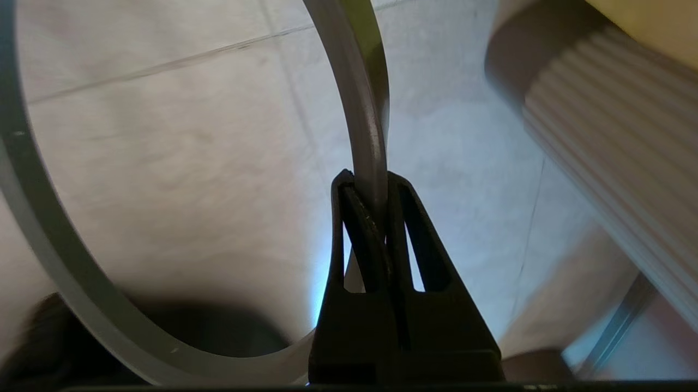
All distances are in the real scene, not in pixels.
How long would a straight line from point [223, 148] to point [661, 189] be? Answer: 0.404 m
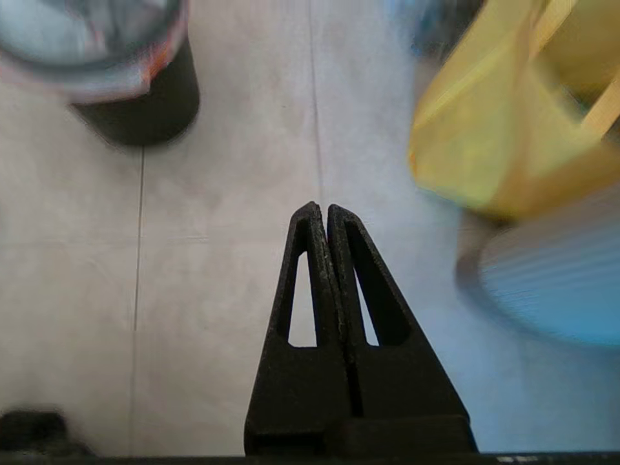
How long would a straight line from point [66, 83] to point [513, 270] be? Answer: 0.563 m
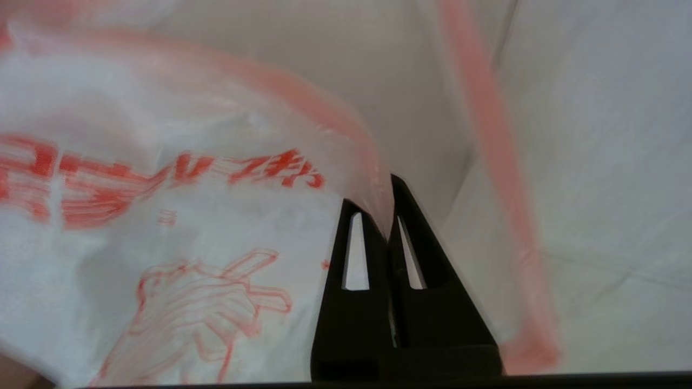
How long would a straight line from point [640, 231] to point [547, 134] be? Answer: 0.096 m
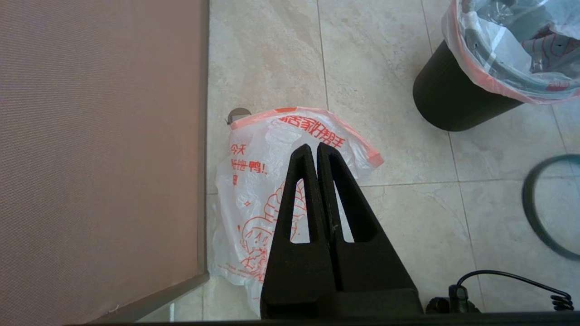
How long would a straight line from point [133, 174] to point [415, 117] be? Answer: 0.662 m
